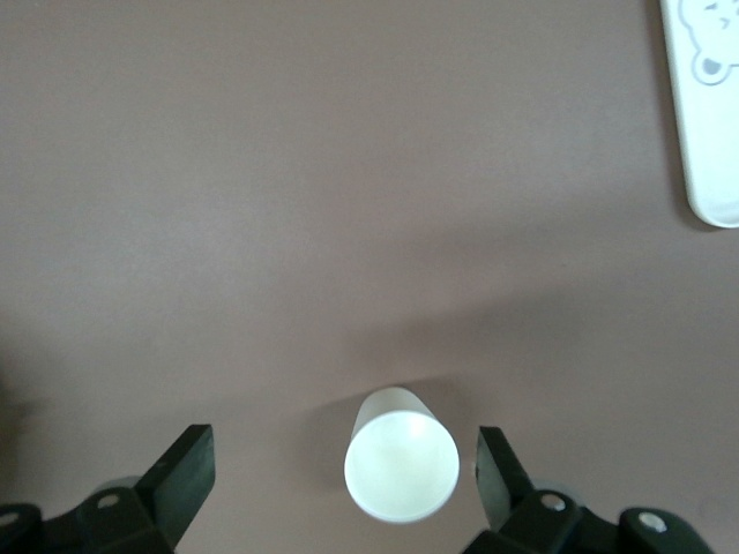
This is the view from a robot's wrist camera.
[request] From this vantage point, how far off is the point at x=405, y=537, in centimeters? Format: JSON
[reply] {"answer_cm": 39.2}
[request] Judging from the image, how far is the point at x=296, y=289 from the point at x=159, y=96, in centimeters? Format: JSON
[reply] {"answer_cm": 18.5}
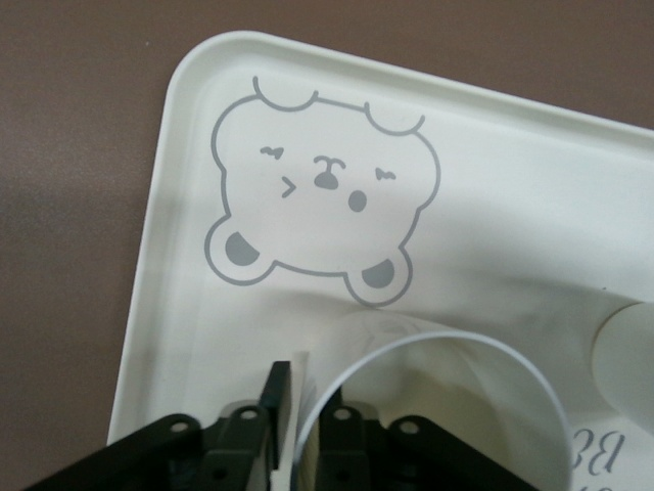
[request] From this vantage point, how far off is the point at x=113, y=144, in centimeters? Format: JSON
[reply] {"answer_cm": 16.7}
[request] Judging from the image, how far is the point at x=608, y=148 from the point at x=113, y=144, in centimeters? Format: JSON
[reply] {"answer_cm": 23.0}
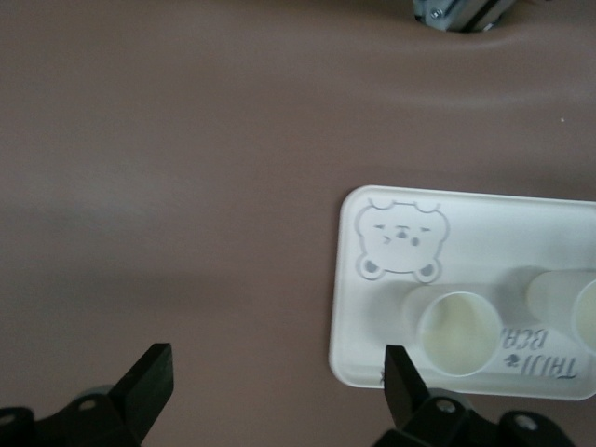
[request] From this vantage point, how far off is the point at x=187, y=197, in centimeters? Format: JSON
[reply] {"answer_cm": 39.5}
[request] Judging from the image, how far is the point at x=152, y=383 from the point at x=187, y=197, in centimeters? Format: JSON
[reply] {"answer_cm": 28.7}
